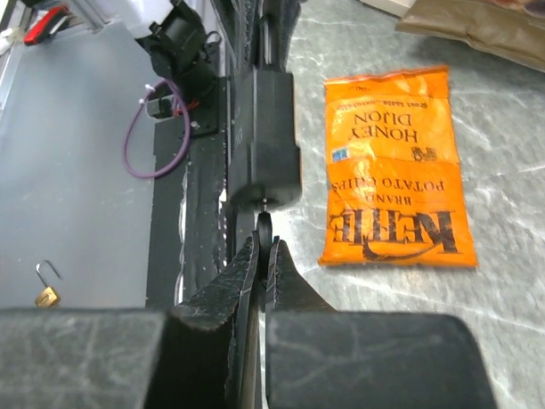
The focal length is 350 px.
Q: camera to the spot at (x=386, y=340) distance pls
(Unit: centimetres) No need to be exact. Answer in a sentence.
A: Looking through the camera, the spot at (x=386, y=340) is about 3 centimetres away.
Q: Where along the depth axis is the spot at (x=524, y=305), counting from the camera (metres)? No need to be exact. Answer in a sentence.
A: Seen from the camera, the spot at (x=524, y=305) lies at a depth of 0.35 metres.
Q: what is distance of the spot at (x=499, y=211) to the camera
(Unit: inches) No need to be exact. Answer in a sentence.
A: In this image, the depth of the spot at (x=499, y=211) is roughly 16 inches.
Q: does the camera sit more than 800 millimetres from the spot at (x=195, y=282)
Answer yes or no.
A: No.
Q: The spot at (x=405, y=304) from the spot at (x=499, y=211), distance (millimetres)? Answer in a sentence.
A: Measured in 3D, the distance from the spot at (x=405, y=304) to the spot at (x=499, y=211) is 153 millimetres.
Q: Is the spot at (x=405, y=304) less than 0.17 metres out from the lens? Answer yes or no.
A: No.
